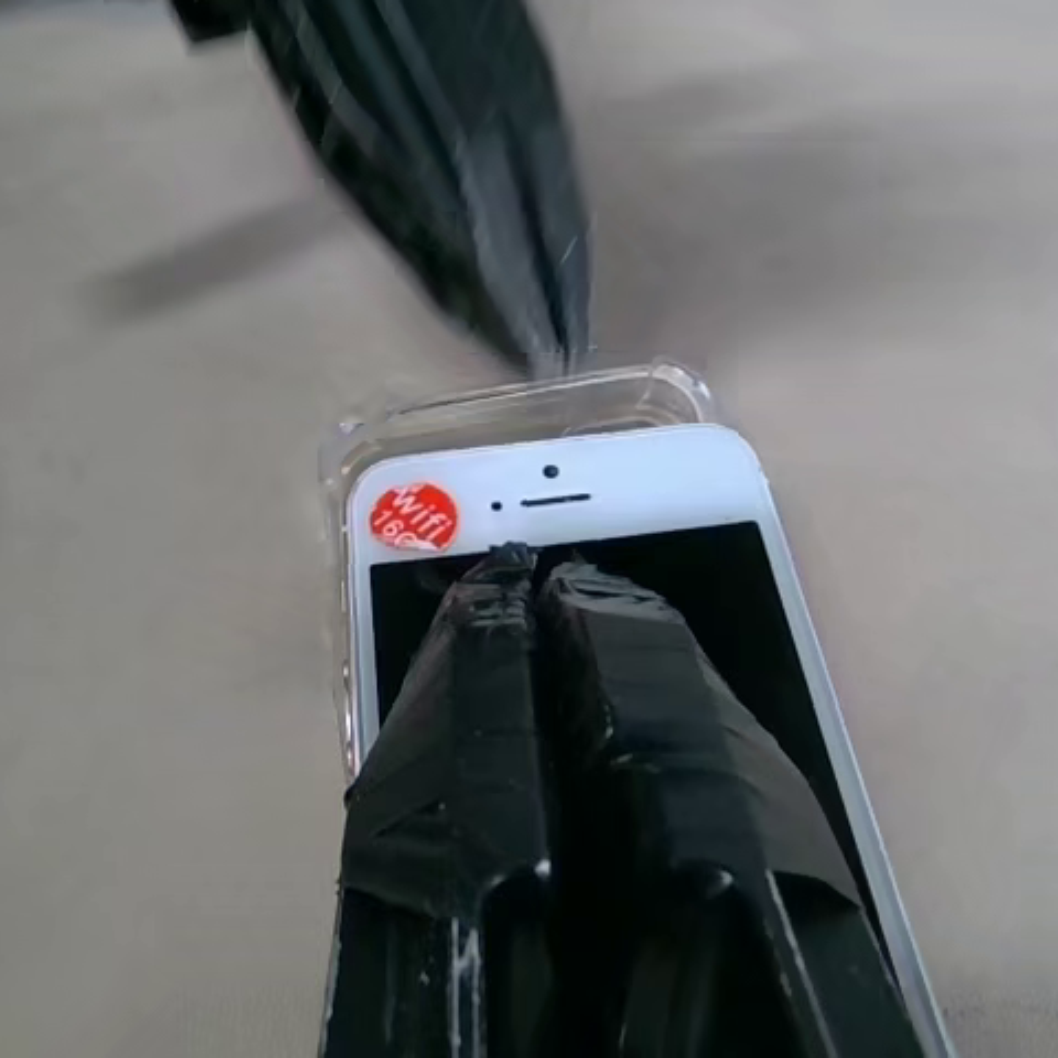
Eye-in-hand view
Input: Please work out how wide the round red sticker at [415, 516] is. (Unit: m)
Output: 0.012 meters
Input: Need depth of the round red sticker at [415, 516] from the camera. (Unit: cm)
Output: 11.7 centimeters
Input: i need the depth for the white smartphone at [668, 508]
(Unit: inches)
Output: 4.6 inches
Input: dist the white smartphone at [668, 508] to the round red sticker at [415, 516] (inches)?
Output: 1.3 inches
